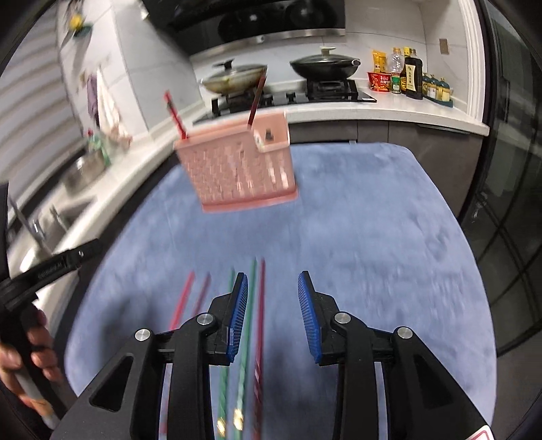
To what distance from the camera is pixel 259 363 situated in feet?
0.628

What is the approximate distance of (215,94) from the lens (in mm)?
1094

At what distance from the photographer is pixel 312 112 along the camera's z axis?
61.1 centimetres

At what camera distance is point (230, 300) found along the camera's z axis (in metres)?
0.091

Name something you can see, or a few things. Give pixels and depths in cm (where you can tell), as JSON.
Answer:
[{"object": "green chopstick", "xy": [249, 305]}, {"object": "dark glass door", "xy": [508, 220]}, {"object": "black wok", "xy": [324, 66], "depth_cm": 63.4}]

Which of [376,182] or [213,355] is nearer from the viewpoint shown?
[213,355]

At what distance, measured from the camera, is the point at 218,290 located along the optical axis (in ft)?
0.878

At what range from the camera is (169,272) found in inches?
12.03

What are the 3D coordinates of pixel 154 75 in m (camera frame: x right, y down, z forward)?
(-0.550, -0.715, 0.671)

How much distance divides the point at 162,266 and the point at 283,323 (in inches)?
8.81

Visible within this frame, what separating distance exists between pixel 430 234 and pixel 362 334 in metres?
0.285

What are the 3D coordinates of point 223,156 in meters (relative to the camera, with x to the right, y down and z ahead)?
(-0.076, -0.111, 0.306)

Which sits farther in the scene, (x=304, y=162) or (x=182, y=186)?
(x=182, y=186)

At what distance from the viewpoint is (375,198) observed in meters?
0.333

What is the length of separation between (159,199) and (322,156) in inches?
16.43

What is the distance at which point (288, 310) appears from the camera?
231 millimetres

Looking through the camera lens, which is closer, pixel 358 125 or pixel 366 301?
pixel 366 301

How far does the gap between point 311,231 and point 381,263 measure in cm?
11.4
